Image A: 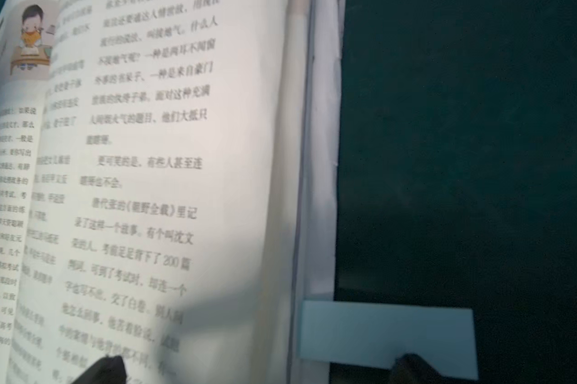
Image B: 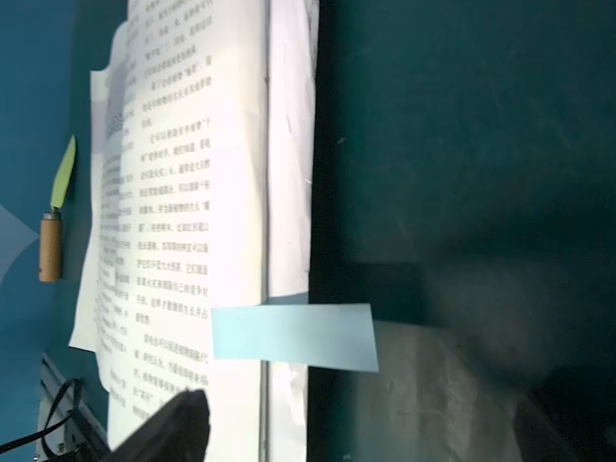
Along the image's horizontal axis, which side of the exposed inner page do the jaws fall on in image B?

Right.

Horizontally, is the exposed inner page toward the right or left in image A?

Left.

